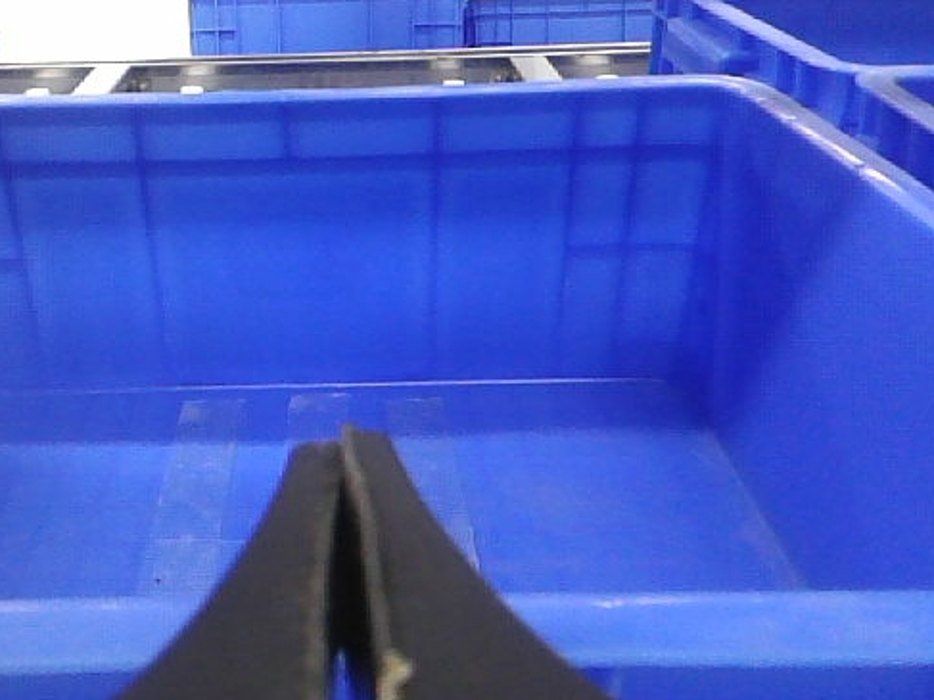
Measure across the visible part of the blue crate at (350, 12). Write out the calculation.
Actual size ≈ 37.8 cm
Edge pixels: (191, 16), (463, 8)
Apparent size = √((463 − 191)² + (16 − 8)²) = 272 px
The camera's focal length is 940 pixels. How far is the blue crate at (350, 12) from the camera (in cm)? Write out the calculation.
Distance from the camera = focal length × actual size ÷ apparent size = 940 × 37.8 ÷ 272 = 130.6 cm
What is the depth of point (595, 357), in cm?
47.1
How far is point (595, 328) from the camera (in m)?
0.464
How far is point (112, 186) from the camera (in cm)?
43.7
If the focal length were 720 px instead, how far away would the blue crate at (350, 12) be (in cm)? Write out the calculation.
Distance from the camera = focal length × actual size ÷ apparent size = 720 × 37.8 ÷ 272 = 100.1 cm
